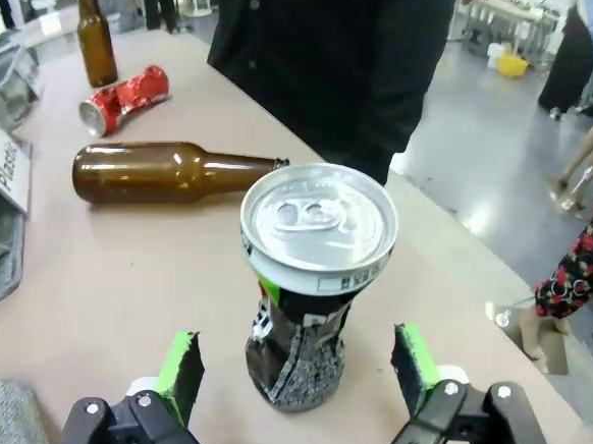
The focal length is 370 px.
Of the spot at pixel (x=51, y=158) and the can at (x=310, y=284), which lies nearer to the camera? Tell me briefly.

That would be the can at (x=310, y=284).

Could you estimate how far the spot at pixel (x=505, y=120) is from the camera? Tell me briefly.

Around 236.7 cm.

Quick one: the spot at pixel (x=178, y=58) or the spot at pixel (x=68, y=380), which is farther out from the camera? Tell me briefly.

I'd go with the spot at pixel (x=178, y=58).

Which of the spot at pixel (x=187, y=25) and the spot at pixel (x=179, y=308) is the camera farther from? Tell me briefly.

My answer is the spot at pixel (x=187, y=25).

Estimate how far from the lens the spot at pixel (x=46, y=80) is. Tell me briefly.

Depth: 57.7 cm.

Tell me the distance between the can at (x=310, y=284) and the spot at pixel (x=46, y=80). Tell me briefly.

I'd say 75.1 cm.

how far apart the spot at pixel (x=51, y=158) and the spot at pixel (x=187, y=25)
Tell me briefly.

roughly 466.0 cm

